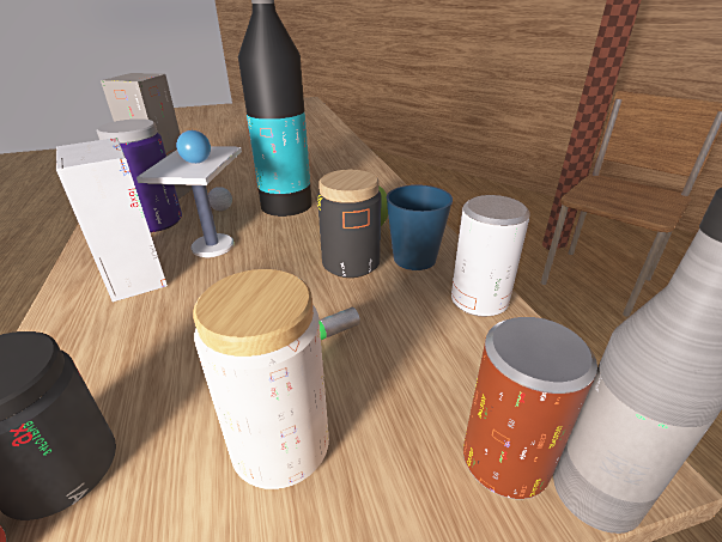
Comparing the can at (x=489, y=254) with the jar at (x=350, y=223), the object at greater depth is the jar.
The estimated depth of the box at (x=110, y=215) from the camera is 0.46 metres.
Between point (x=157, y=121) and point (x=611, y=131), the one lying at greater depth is point (x=611, y=131).
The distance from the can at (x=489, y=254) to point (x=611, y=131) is 2.00 metres.
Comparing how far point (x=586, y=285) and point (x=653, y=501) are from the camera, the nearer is point (x=653, y=501).
